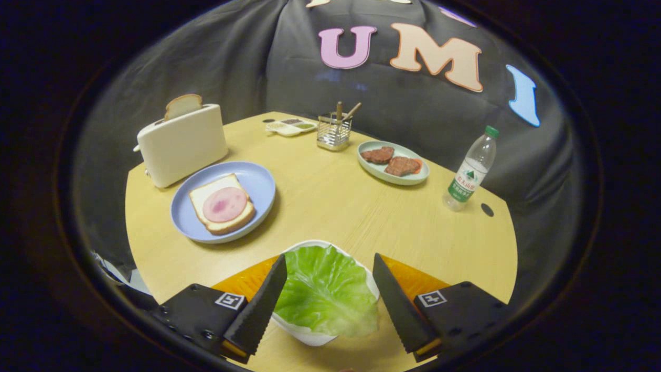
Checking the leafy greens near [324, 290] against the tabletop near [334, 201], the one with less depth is the leafy greens.
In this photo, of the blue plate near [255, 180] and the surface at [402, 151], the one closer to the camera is the blue plate near [255, 180].
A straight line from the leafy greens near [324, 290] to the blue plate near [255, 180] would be 267mm long.
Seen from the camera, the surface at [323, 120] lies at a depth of 443mm.
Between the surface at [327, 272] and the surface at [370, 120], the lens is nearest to the surface at [327, 272].
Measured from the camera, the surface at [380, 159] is 443mm away.
